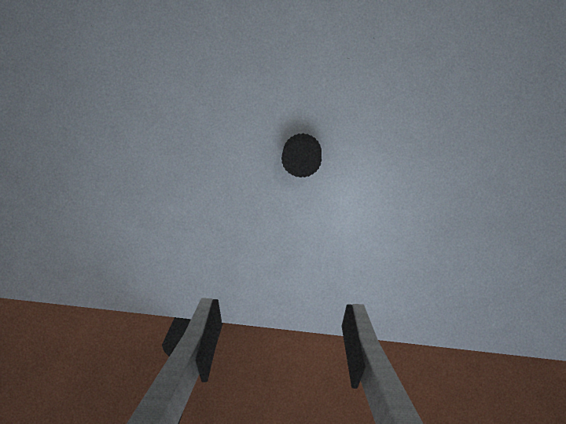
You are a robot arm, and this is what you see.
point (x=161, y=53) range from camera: 22.9 cm
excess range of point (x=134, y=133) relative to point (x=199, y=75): 3.7 cm
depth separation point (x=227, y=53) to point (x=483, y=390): 34.8 cm
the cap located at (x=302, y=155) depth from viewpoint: 25.1 cm
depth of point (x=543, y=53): 20.3 cm
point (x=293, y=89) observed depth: 23.5 cm
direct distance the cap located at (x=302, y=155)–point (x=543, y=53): 19.0 cm
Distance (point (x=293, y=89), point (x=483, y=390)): 70.4 cm
